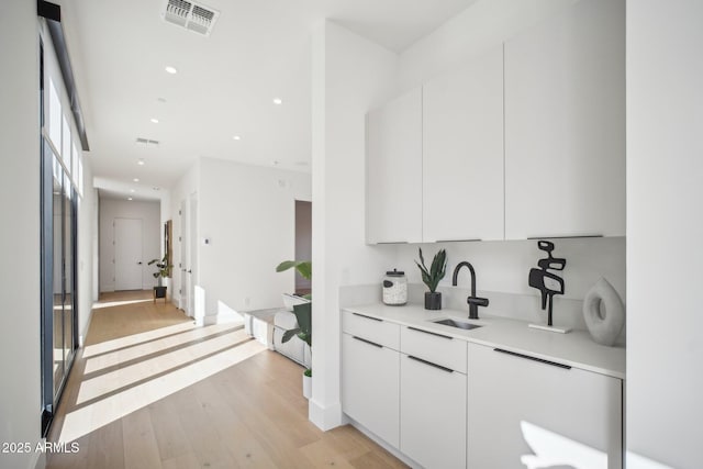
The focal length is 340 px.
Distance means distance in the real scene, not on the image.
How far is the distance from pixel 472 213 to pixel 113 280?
11895mm

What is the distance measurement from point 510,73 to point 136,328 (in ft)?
20.7

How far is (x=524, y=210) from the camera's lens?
177cm

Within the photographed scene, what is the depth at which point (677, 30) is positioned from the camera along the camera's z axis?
1.08 m

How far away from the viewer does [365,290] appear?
8.84ft

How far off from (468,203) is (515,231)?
338 mm

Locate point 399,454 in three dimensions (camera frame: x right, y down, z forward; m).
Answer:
(0.30, 1.37, 2.12)

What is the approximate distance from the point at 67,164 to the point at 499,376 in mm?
4248

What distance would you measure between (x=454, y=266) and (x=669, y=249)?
1.44 metres

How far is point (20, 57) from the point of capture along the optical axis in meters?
1.64

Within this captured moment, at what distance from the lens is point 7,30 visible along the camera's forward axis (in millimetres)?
1468

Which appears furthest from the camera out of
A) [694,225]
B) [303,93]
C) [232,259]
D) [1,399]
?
[232,259]

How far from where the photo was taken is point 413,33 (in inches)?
106

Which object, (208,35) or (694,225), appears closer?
(694,225)

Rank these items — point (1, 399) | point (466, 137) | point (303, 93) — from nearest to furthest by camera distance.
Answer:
point (1, 399)
point (466, 137)
point (303, 93)

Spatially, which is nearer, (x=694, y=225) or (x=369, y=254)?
(x=694, y=225)

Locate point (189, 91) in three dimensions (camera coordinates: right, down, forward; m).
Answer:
(-1.69, -1.49, 3.55)

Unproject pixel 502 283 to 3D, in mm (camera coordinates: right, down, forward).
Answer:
(975, 319, 2193)

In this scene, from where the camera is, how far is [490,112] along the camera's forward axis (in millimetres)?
1938

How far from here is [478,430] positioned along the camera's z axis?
5.32ft

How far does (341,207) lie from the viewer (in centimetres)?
260

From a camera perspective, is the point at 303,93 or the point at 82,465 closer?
the point at 82,465

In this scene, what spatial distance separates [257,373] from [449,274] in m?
2.32
